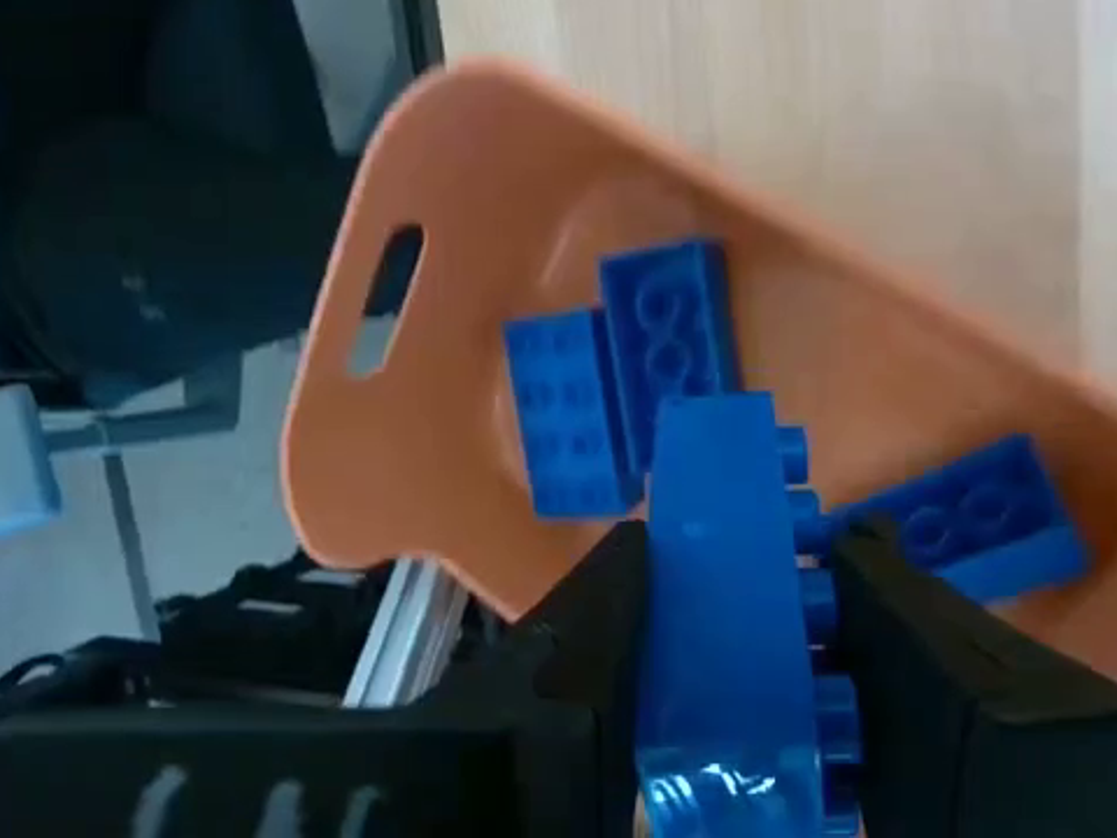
Need the blue block at (x=585, y=487)'s length. (in centimetres) Tell me briefly. -> Around 6.6cm, longest side.
Of the two, the blue brick at (x=987, y=534) and the orange plastic tray at (x=538, y=187), which one is farther back? Answer in a sentence. -> The orange plastic tray is further.
Distance of the blue block at (x=585, y=487) from the lens? (in centimetres) Tell me briefly. -> Approximately 24.9cm.
